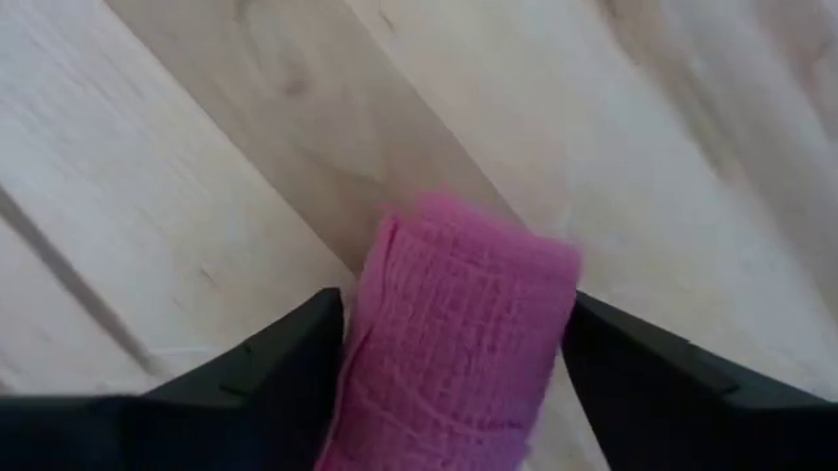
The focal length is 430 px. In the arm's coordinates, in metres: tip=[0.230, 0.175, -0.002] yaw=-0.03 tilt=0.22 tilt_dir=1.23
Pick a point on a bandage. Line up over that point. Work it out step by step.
Bandage: pixel (451, 347)
Going straight down, the gripper lands at: (459, 308)
Offset right in the picture ≈ -0.006 m
Offset up in the picture ≈ 0.001 m
Picture right, in the arm's axes = (cos(yaw), sin(yaw)) = (cos(-0.03), sin(-0.03)) = (1.000, -0.030)
Picture up, in the arm's axes = (-sin(yaw), cos(yaw)) = (0.030, 1.000)
Move = offset right · picture right + offset up · picture up = -0.006 · (1.000, -0.030) + 0.001 · (0.030, 1.000) = (-0.006, 0.001) m
Goal = tip + move = (0.230, 0.175) + (-0.006, 0.001) = (0.224, 0.176) m
Distance to move = √((-0.006)² + 0.001²) = 0.006 m
Lined up already (within 0.02 m)? 0.006 < 0.02, so yes
